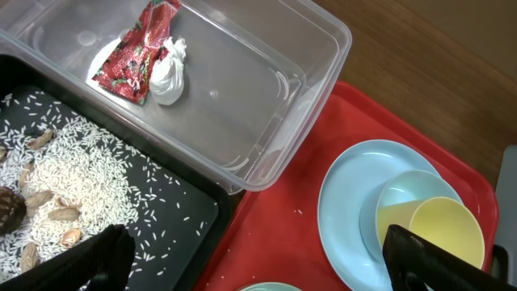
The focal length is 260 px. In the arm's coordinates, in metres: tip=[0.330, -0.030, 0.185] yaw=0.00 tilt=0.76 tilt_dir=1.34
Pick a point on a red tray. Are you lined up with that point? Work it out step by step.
Red tray: pixel (270, 250)
Going straight down, the gripper lands at: (219, 227)
Offset right in the image ≈ 0.056 m
Offset up in the image ≈ -0.023 m
Image right, in the arm's axes = (cos(yaw), sin(yaw)) = (cos(0.00), sin(0.00)) = (1.000, 0.000)
Image up, in the arm's axes = (-sin(yaw), cos(yaw)) = (0.000, 1.000)
Move = offset right × image right + offset up × image up = 0.056 × (1.000, 0.000) + (-0.023) × (0.000, 1.000) = (0.056, -0.023) m
Target = tip + move = (0.330, -0.030) + (0.056, -0.023) = (0.386, -0.053) m
Length of the move = √(0.056² + (-0.023)²) = 0.061 m
Lined up (within 0.02 m)? 0.061 ≥ 0.02, so no
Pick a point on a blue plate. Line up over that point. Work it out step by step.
Blue plate: pixel (377, 158)
Going straight down, the gripper lands at: (219, 227)
Offset right in the image ≈ 0.195 m
Offset up in the image ≈ 0.085 m
Image right, in the arm's axes = (cos(yaw), sin(yaw)) = (cos(0.00), sin(0.00)) = (1.000, 0.000)
Image up, in the arm's axes = (-sin(yaw), cos(yaw)) = (0.000, 1.000)
Move = offset right × image right + offset up × image up = 0.195 × (1.000, 0.000) + 0.085 × (0.000, 1.000) = (0.195, 0.085) m
Target = tip + move = (0.330, -0.030) + (0.195, 0.085) = (0.525, 0.055) m
Length of the move = √(0.195² + 0.085²) = 0.213 m
Already lined up (within 0.02 m)? 0.213 ≥ 0.02, so no
